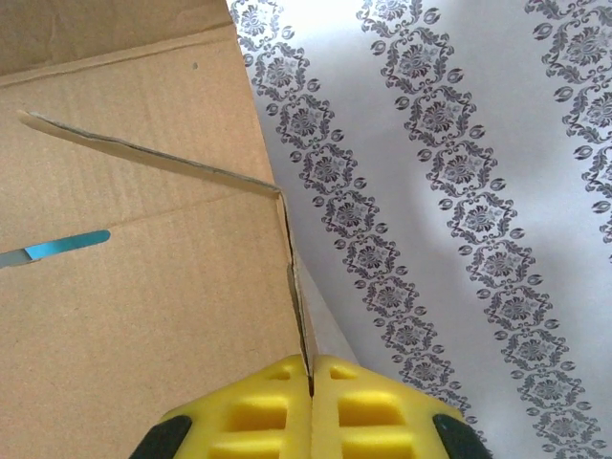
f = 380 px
Tell me the distance from the viewpoint to the point at column 338, row 62.
[A] 27.3 in
[B] 8.8 in
[C] 15.5 in
Answer: [C]
What's the extra depth of the point at column 438, row 394 beyond the point at column 372, row 127?
[A] 15.8 in
[B] 3.9 in
[C] 32.0 in
[D] 7.8 in
Answer: [B]
The point at column 21, row 76 vs the point at column 432, row 229: is the first one farther from the camera?
[A] Yes
[B] No
Answer: [B]
